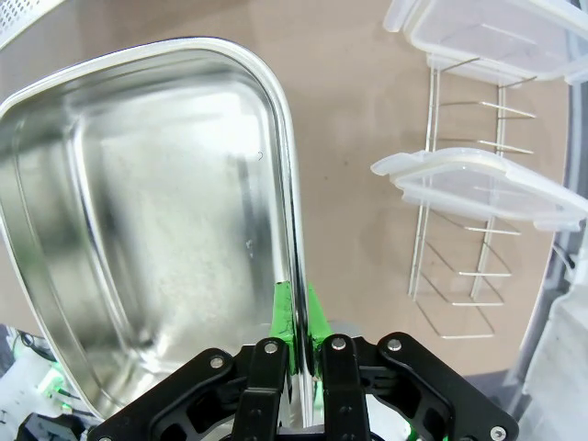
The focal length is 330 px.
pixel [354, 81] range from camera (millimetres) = 327
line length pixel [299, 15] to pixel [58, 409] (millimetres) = 951
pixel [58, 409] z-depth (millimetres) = 597
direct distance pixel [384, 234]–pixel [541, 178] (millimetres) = 201
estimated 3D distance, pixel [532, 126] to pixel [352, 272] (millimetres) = 292
